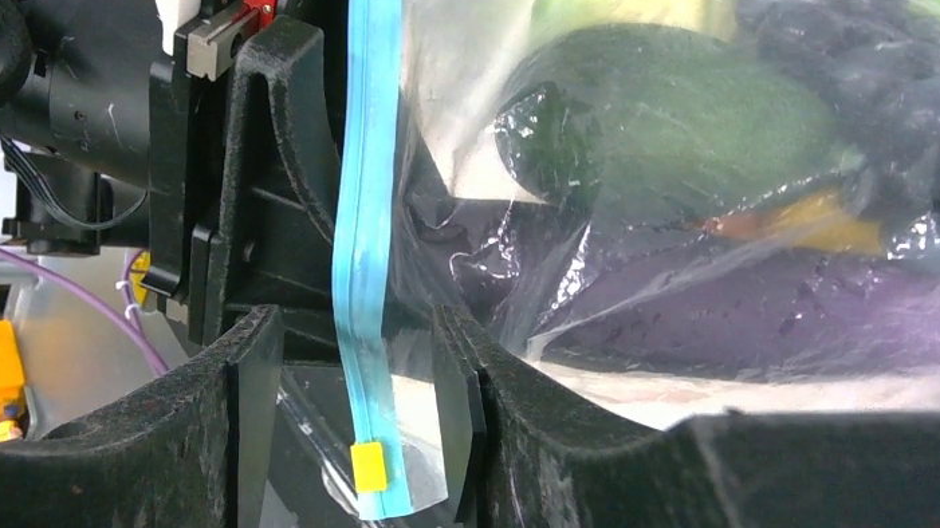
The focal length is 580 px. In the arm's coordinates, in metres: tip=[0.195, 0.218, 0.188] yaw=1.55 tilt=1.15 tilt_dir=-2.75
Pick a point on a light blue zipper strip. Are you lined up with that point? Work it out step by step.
Light blue zipper strip: at (362, 231)
Where the gripper would land if it went straight down: (358, 314)
Gap right in the image ≈ 0.009 m
Gap up in the image ≈ 0.020 m
Image right, in the arm's axes = (cos(yaw), sin(yaw)) = (cos(1.55), sin(1.55)) = (0.021, 1.000)
Image up, in the arm's axes = (-sin(yaw), cos(yaw)) = (-1.000, 0.021)
Move = gap right × image right + gap up × image up = 0.009 × (0.021, 1.000) + 0.020 × (-1.000, 0.021) = (-0.020, 0.009) m
New position = tip + move = (0.195, 0.218) + (-0.020, 0.009) = (0.175, 0.227) m
Distance to move = √((-0.020)² + 0.009²) = 0.022 m
Lined up (within 0.02 m)? 0.022 ≥ 0.02, so no
